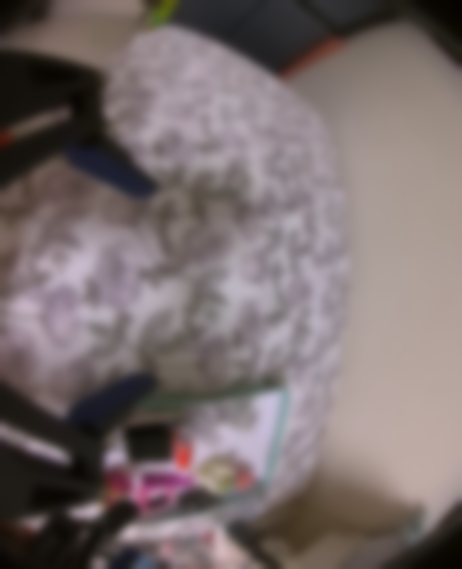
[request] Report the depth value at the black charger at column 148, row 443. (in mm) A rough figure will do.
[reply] 173 mm
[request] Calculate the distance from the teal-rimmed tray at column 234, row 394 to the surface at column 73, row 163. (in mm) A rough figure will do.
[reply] 296 mm
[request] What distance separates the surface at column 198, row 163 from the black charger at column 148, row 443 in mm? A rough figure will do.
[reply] 369 mm
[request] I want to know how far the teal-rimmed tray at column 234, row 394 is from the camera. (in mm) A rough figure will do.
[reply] 268 mm
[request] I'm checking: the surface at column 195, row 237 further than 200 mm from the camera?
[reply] yep
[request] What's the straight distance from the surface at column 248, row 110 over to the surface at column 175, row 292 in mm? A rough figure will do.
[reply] 428 mm
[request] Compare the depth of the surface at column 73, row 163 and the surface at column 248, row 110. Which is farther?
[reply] the surface at column 248, row 110
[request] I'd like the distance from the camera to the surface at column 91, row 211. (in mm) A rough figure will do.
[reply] 214 mm
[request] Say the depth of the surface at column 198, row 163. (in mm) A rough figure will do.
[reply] 293 mm
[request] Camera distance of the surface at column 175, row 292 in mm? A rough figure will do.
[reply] 263 mm
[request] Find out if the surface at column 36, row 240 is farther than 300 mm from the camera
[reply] nope
